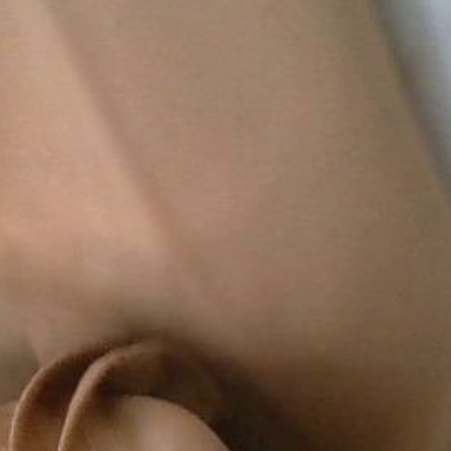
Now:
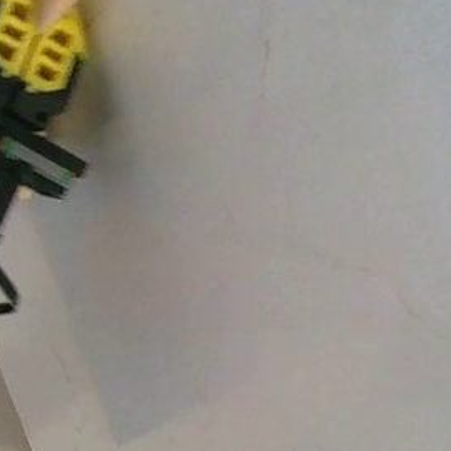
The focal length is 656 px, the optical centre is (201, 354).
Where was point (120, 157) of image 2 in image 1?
out of view
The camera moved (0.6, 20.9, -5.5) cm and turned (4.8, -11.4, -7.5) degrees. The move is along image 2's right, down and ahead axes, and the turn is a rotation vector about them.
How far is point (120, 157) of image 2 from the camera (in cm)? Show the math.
In image 1: out of view, so can't triangulate
Estimated depth ≈ 37.8 cm
